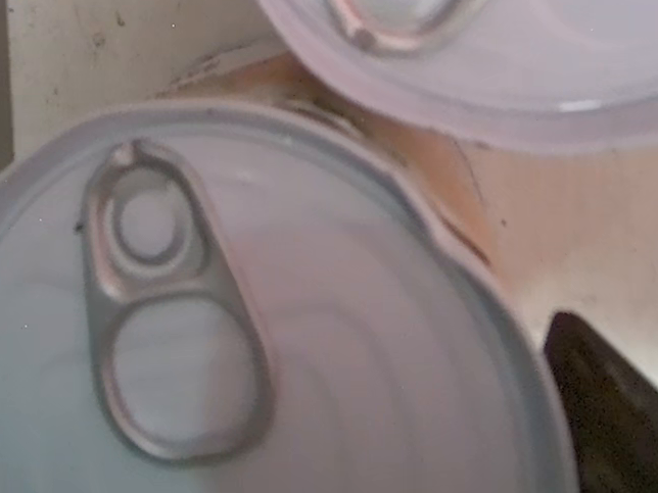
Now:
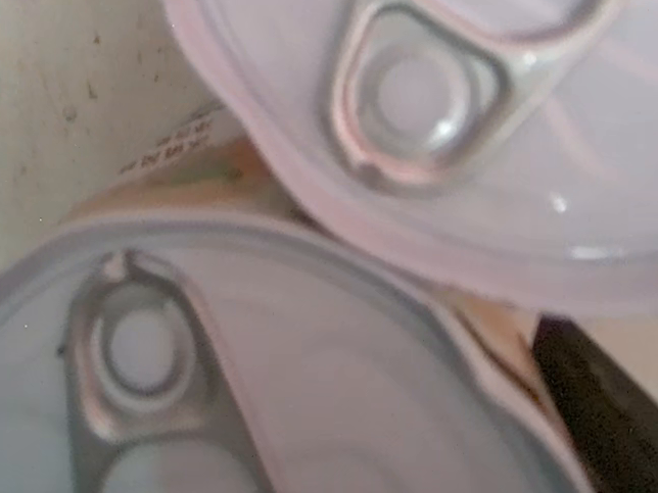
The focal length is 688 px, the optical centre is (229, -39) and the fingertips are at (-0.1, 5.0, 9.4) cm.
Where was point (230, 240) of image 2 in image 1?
[223, 128]
